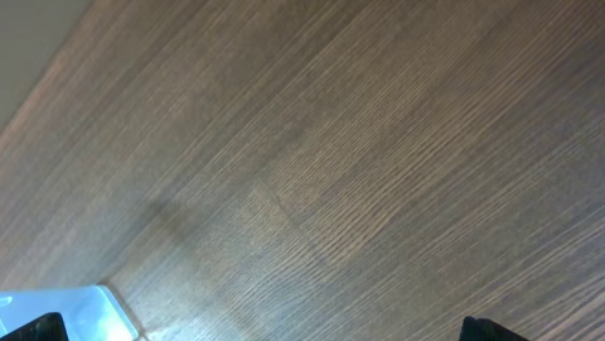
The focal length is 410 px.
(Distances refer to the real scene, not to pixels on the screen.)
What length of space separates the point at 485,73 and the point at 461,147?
5.6 centimetres

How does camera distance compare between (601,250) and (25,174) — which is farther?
(25,174)

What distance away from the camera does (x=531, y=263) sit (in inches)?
11.22

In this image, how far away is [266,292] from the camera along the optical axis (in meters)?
0.343

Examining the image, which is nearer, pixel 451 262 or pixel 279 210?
pixel 451 262

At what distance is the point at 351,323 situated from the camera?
319 mm

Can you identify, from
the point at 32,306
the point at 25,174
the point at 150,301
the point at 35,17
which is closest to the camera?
the point at 32,306

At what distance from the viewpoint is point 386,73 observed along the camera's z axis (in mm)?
331

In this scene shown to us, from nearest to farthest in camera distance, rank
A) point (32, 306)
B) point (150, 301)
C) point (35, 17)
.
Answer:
point (32, 306) < point (150, 301) < point (35, 17)

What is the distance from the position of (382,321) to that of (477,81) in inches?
7.52

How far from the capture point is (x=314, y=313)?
0.328 m

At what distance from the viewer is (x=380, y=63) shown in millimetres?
334

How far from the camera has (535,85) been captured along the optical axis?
0.974 feet

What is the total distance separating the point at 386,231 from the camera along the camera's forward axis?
12.52 inches

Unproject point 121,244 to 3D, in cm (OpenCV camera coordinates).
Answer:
(-18.3, 7.5, 39.9)

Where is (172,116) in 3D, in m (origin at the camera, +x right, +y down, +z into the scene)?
(-0.128, -0.052, 0.394)

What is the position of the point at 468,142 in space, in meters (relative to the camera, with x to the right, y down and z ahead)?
(0.120, -0.020, 0.306)

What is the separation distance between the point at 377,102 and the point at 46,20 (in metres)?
0.373

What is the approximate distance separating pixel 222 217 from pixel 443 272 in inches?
7.39

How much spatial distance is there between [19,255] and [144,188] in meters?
0.194

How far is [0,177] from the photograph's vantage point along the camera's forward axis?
46.8 centimetres

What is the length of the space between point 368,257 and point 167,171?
0.206 meters

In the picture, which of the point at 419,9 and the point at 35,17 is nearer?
the point at 419,9
